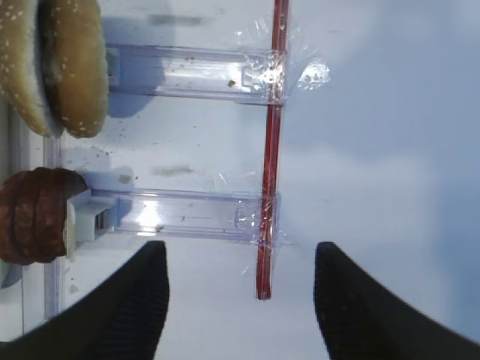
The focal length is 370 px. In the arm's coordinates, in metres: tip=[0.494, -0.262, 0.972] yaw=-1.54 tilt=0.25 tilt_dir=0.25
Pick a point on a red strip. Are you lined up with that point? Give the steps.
Red strip: at (271, 150)
Going straight down, the gripper lands at: (251, 183)
Error right in the image ≈ 0.014 m
Error up in the image ≈ 0.026 m
Image right, in the arm's axes = (cos(yaw), sin(yaw)) = (cos(-1.54), sin(-1.54)) = (0.031, -1.000)
Image up, in the arm's axes = (-sin(yaw), cos(yaw)) = (1.000, 0.031)
Move = error right × image right + error up × image up = 0.014 × (0.031, -1.000) + 0.026 × (1.000, 0.031) = (0.026, -0.013) m
Goal = tip + move = (0.494, -0.262) + (0.026, -0.013) = (0.520, -0.275) m
Length of the move = √(0.026² + (-0.013)²) = 0.029 m
Lined up (within 0.02 m)? 0.029 ≥ 0.02, so no
